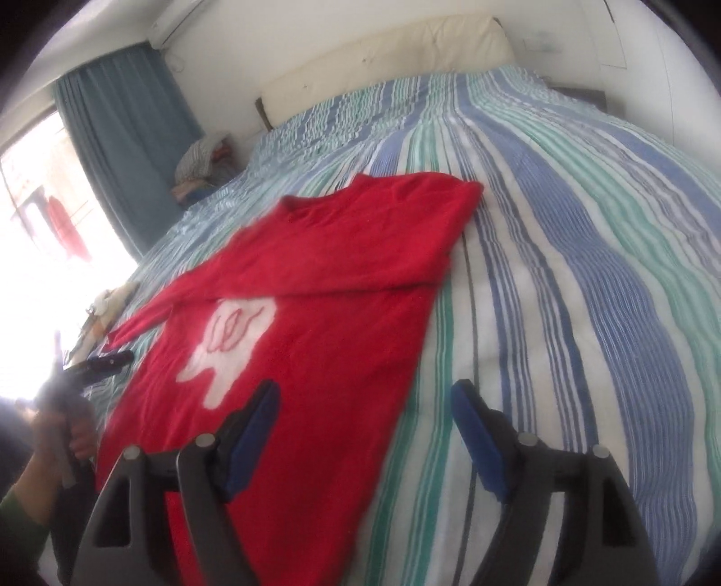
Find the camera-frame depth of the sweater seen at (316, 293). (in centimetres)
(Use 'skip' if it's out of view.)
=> 22.2 centimetres
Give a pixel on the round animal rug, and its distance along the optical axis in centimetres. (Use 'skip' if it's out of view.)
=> skip
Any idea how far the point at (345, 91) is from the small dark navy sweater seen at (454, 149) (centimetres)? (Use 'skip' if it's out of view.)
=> skip
